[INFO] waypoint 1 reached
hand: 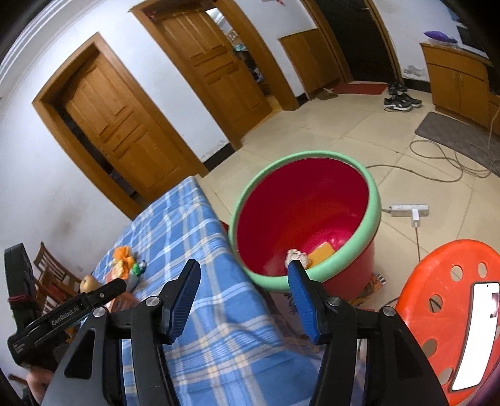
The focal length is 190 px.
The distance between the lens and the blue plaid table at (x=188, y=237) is 1.1 ft.
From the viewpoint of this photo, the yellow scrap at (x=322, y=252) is 1.4 ft away.
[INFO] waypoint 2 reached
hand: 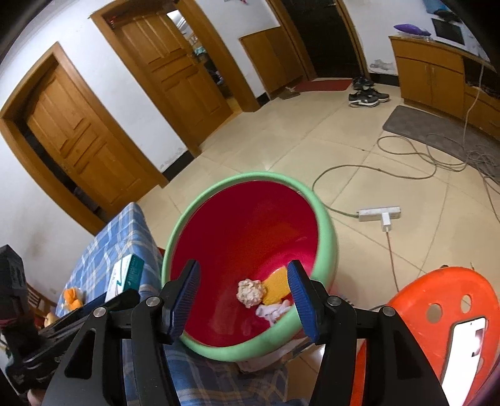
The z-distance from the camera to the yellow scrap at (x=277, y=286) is 1.3 ft.
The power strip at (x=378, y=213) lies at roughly 2.0 ft from the camera.
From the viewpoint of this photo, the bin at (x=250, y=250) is 1.3 ft away.
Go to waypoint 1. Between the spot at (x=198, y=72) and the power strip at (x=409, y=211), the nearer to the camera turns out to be the power strip at (x=409, y=211).
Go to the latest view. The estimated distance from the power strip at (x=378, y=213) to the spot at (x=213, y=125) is 6.8 ft.
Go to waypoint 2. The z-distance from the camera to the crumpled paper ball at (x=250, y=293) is 1.2 ft.
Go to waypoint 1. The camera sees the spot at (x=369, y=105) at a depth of 4.3 ft.
